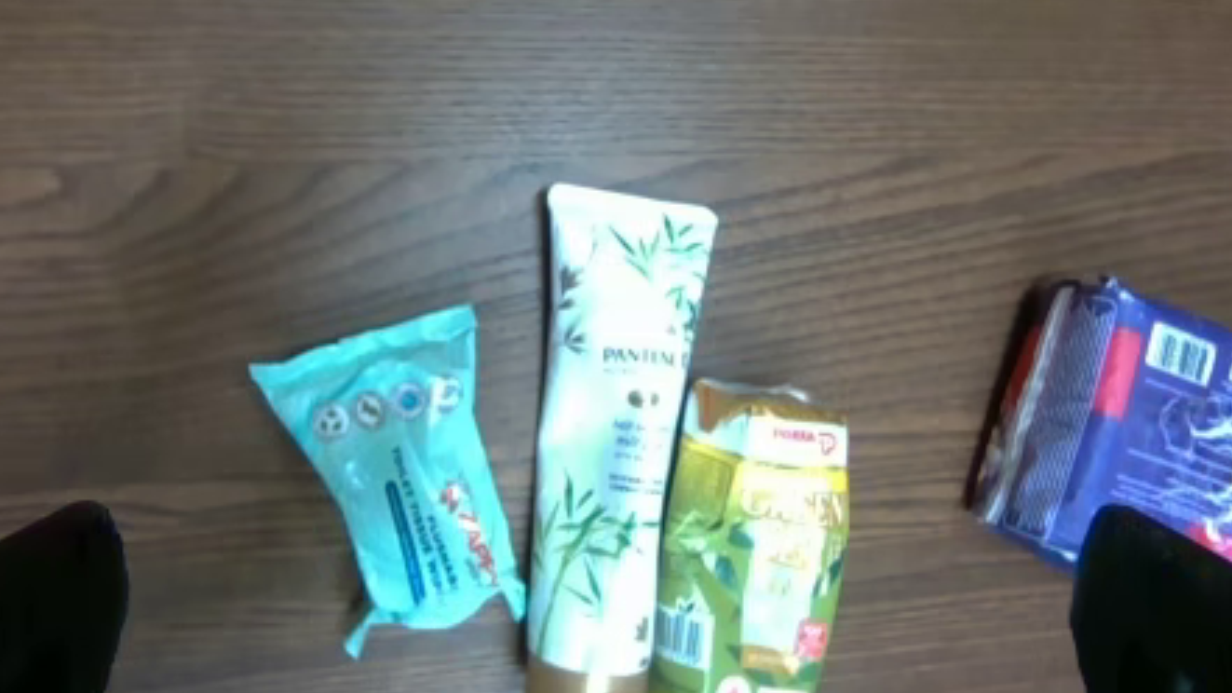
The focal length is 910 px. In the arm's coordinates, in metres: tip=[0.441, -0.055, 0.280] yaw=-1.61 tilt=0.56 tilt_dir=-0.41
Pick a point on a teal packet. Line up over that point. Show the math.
Teal packet: pixel (372, 398)
Going straight down, the gripper lands at: (427, 359)
Offset right in the picture ≈ -0.020 m
Offset up in the picture ≈ -0.014 m
Picture right, in the arm's axes = (cos(yaw), sin(yaw)) = (cos(-1.61), sin(-1.61)) = (-0.039, -0.999)
Picture up, in the arm's axes = (-sin(yaw), cos(yaw)) = (0.999, -0.039)
Move = offset right × picture right + offset up × picture up = -0.020 × (-0.039, -0.999) + (-0.014) × (0.999, -0.039) = (-0.013, 0.021) m
New position = tip + move = (0.441, -0.055) + (-0.013, 0.021) = (0.428, -0.034) m
Distance to move = √((-0.013)² + 0.021²) = 0.025 m
Lined up before moving (within 0.02 m)? 0.025 ≥ 0.02, so no
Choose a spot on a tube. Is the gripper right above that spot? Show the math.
Tube: pixel (627, 241)
Going straight down, the gripper lands at: (427, 359)
Offset right in the picture ≈ 0.080 m
Offset up in the picture ≈ 0.048 m
Picture right, in the arm's axes = (cos(yaw), sin(yaw)) = (cos(-1.61), sin(-1.61)) = (-0.039, -0.999)
Picture up, in the arm's axes = (-sin(yaw), cos(yaw)) = (0.999, -0.039)
Move = offset right × picture right + offset up × picture up = 0.080 × (-0.039, -0.999) + 0.048 × (0.999, -0.039) = (0.045, -0.082) m
New position = tip + move = (0.441, -0.055) + (0.045, -0.082) = (0.486, -0.137) m
Distance to move = √(0.045² + (-0.082)²) = 0.094 m
Lined up (within 0.02 m)? 0.094 ≥ 0.02, so no
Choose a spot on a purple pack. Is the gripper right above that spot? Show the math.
Purple pack: pixel (1169, 412)
Going straight down, the gripper lands at: (427, 359)
Offset right in the picture ≈ 0.309 m
Offset up in the picture ≈ -0.021 m
Picture right, in the arm's axes = (cos(yaw), sin(yaw)) = (cos(-1.61), sin(-1.61)) = (-0.039, -0.999)
Picture up, in the arm's axes = (-sin(yaw), cos(yaw)) = (0.999, -0.039)
Move = offset right × picture right + offset up × picture up = 0.309 × (-0.039, -0.999) + (-0.021) × (0.999, -0.039) = (-0.033, -0.308) m
New position = tip + move = (0.441, -0.055) + (-0.033, -0.308) = (0.408, -0.363) m
Distance to move = √((-0.033)² + (-0.308)²) = 0.310 m
Lined up (within 0.02 m)? 0.310 ≥ 0.02, so no
